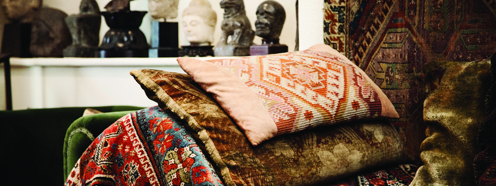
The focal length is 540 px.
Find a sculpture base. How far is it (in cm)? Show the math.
Location: (122, 53)
Edges: (95, 54), (148, 53)
Apparent size = sqrt((148 - 95)^2 + (54 - 53)^2) = 53 px
True size: about 20.5 cm
Depth = focal length * true size / apparent size = 540 * 20.5 / 53 = 208.9 cm
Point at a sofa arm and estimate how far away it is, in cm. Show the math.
Location: (85, 135)
Edges: (63, 169), (127, 110)
Apparent size = sqrt((127 - 63)^2 + (169 - 110)^2) = 87 px
True size: about 22.3 cm
Depth = focal length * true size / apparent size = 540 * 22.3 / 87 = 138.4 cm
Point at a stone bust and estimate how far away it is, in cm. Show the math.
Location: (49, 33)
Edges: (46, 56), (52, 8)
Apparent size = sqrt((52 - 46)^2 + (56 - 8)^2) = 48 px
True size: about 21.2 cm
Depth = focal length * true size / apparent size = 540 * 21.2 / 48 = 238.5 cm
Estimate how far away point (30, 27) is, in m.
2.38
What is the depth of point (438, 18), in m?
1.54
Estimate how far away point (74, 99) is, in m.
2.32
